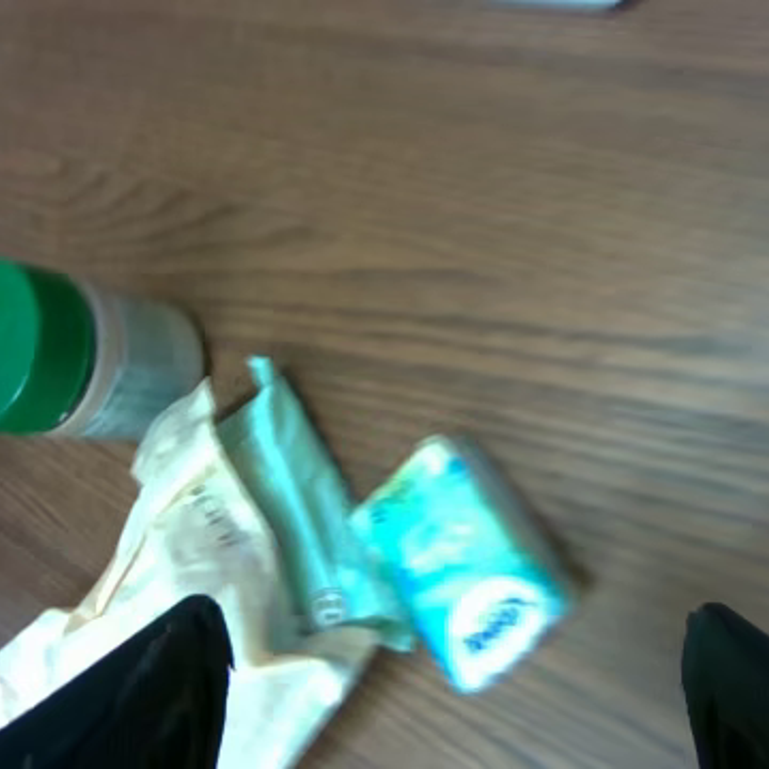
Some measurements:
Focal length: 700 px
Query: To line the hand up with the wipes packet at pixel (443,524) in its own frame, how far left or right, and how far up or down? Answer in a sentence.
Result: Shift 1.0 cm to the left and 6.9 cm down.
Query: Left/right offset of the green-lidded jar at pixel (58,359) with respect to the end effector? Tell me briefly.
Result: Best guess: 15.1 cm to the left.
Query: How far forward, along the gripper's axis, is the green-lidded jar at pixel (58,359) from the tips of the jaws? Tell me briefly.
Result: Approx. 15.8 cm.
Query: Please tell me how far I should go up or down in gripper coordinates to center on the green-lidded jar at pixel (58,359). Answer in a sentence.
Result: It's 2.6 cm down.
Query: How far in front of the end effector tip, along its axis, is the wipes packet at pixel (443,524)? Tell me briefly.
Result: Around 11.9 cm to go.
